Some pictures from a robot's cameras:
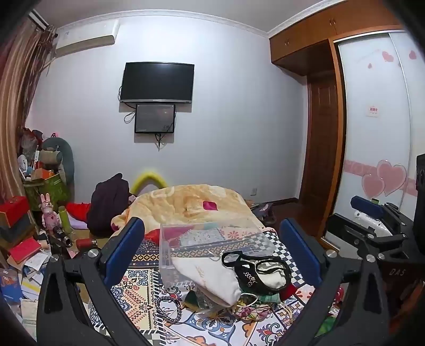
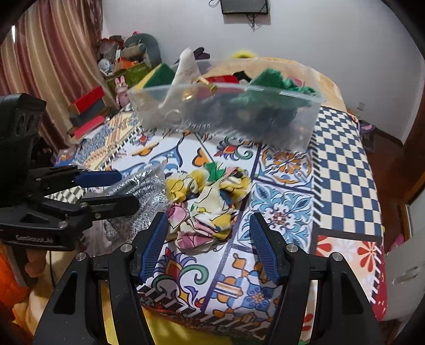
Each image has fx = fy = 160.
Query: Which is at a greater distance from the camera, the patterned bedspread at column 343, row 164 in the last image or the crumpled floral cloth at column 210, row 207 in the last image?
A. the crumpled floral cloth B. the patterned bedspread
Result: B
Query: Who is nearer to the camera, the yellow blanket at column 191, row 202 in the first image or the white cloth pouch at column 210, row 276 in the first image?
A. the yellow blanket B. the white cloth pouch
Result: B
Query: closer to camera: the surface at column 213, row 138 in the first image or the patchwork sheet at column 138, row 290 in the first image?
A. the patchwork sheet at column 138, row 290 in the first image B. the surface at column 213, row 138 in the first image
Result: A
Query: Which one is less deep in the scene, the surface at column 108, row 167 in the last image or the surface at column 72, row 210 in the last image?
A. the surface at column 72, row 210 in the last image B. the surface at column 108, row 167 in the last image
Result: A
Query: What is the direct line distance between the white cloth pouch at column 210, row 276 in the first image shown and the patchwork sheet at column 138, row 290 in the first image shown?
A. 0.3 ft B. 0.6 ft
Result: B
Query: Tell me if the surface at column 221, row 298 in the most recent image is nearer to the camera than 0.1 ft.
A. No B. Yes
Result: A
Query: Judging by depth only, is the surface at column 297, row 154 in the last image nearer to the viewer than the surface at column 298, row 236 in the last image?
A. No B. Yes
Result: A
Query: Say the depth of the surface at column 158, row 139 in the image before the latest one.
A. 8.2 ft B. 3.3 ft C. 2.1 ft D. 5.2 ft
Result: D
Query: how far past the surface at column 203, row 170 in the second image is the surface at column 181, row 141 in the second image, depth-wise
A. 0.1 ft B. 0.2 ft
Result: B
